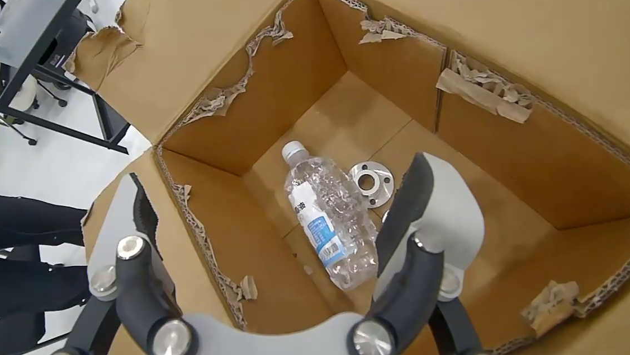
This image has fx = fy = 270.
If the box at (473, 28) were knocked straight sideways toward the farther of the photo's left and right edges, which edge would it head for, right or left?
Left
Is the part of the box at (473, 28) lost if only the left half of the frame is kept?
Yes
